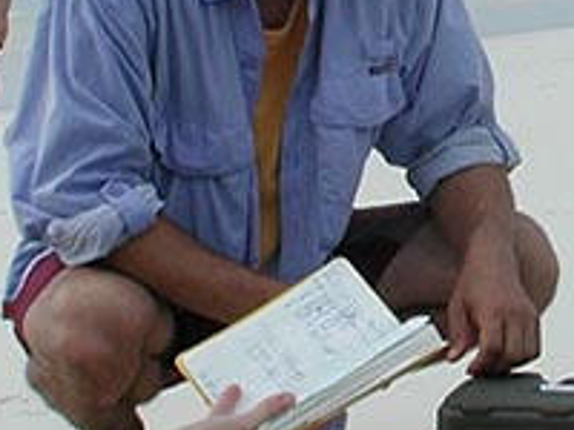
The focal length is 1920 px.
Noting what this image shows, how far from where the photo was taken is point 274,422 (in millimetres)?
2499

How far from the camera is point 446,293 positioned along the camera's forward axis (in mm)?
3618

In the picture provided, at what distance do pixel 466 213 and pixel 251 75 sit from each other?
49 centimetres

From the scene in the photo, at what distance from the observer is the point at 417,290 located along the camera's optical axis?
363 centimetres

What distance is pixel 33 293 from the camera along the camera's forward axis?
335 centimetres

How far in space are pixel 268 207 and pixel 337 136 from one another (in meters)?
0.19

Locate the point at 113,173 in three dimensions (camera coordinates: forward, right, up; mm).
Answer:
(3280, -288, 70)

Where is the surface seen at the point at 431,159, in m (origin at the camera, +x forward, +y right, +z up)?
(3.68, 0.28, 0.11)

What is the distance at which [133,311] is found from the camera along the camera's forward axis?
10.7 feet

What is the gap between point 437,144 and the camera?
3704 mm

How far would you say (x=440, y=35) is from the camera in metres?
3.69

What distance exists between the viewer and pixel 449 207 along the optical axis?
3629 mm

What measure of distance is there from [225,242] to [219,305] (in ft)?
0.80

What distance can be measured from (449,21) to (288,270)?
0.58m

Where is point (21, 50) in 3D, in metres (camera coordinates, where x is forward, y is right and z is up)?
(11.15, -1.49, 0.94)

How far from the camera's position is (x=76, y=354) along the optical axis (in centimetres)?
323

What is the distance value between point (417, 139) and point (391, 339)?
104 centimetres

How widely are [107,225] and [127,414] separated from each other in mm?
371
